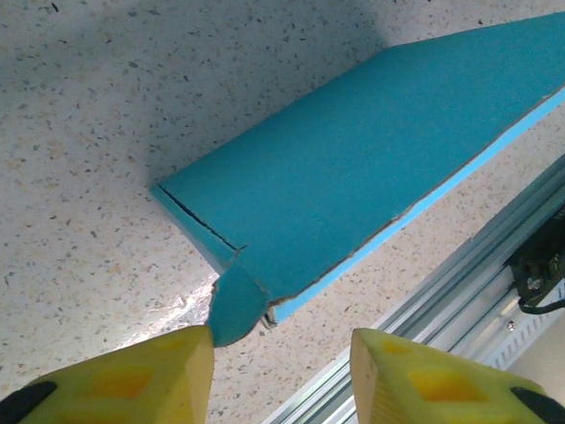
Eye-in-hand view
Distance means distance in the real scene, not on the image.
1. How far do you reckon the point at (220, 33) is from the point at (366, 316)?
That's roughly 23.7 centimeters.
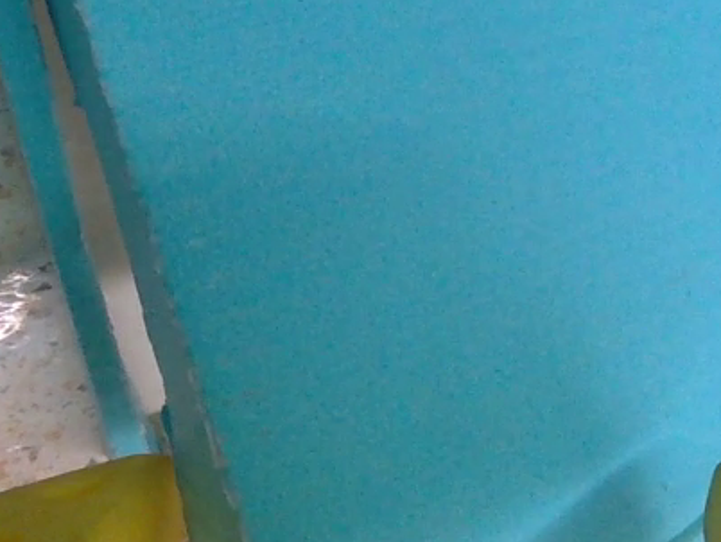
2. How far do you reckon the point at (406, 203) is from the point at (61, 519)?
That's roughly 5.1 centimeters.
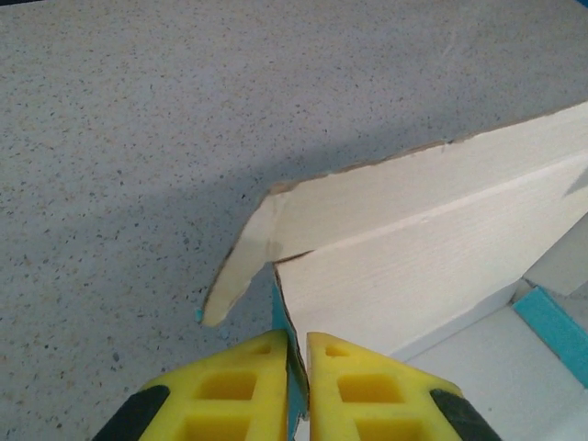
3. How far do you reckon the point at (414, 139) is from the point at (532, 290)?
That's roughly 16.9 centimeters.
